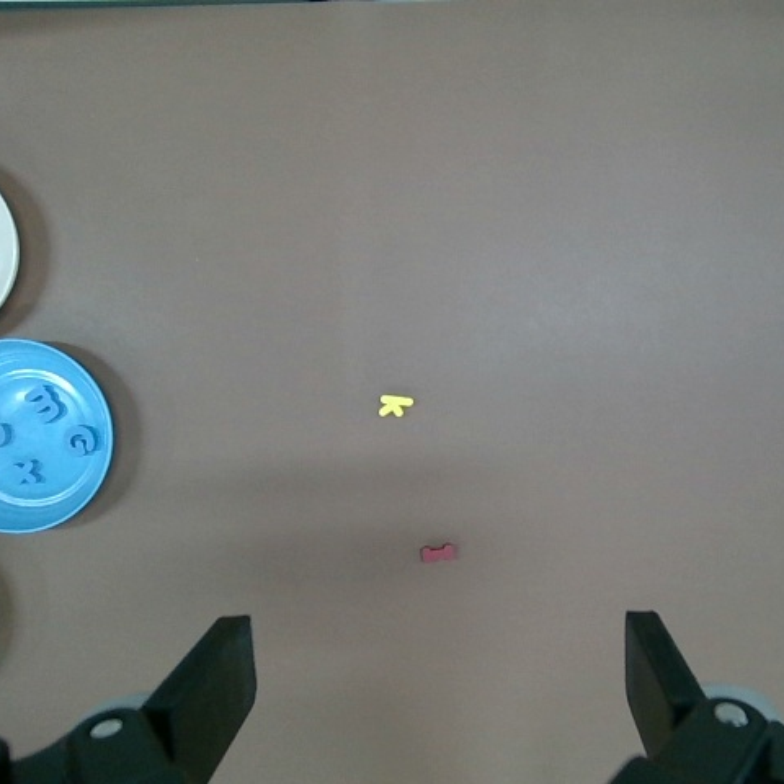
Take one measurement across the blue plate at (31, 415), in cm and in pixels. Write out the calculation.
Actual size ≈ 19.5 cm
Opposite edges: (33, 342), (33, 531)
Size in pixels = 531 - 342 = 189 px
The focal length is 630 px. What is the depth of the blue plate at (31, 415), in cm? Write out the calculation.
Depth = focal length * actual size / size in pixels = 630 * 19.5 / 189 = 65.0 cm
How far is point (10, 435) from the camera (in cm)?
65.6
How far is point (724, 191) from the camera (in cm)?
65.6
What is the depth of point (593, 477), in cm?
66.9
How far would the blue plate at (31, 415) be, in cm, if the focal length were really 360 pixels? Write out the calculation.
Depth = focal length * actual size / size in pixels = 360 * 19.5 / 189 = 37.1 cm
